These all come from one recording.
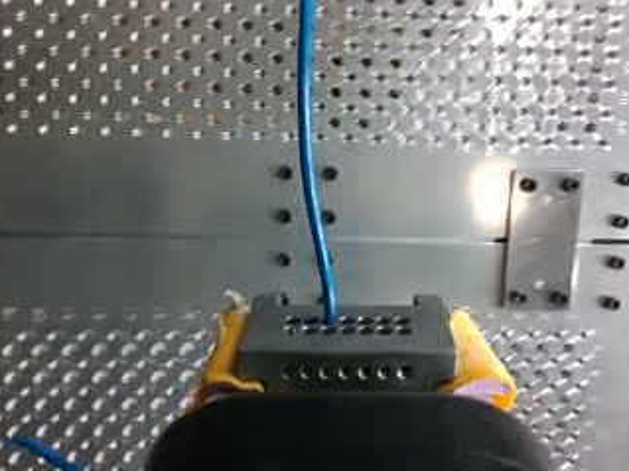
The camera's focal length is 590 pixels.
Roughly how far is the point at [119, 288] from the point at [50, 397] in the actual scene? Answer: 9.3 cm
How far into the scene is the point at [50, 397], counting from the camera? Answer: 42.5 cm
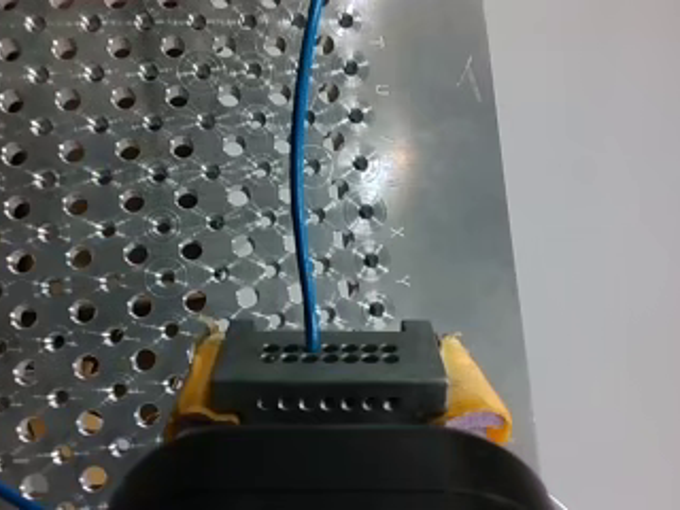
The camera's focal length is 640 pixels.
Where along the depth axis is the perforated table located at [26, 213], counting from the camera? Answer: 23.1 cm
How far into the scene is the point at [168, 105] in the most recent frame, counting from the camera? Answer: 24.7 cm
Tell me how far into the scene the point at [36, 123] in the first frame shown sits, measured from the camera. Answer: 40.0 cm
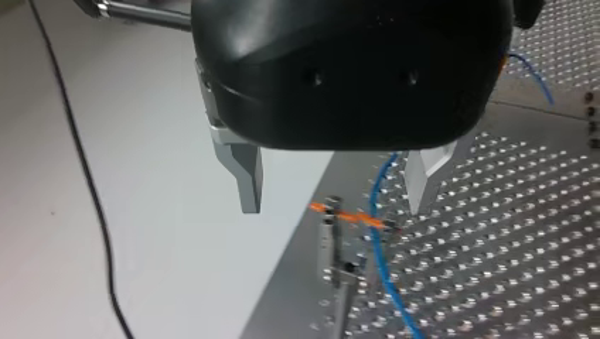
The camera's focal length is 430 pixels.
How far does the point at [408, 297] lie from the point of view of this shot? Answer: 33.6 cm
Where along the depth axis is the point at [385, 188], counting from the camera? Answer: 41.7 cm
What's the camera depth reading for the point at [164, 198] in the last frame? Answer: 41.8 cm
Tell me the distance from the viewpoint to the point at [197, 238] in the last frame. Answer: 38.3 cm
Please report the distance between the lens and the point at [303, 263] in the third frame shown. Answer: 35.9 cm
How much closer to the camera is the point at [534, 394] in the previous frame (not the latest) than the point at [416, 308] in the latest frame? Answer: 6.0 cm
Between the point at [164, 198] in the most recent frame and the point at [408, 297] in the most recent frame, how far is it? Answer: 24.3 cm
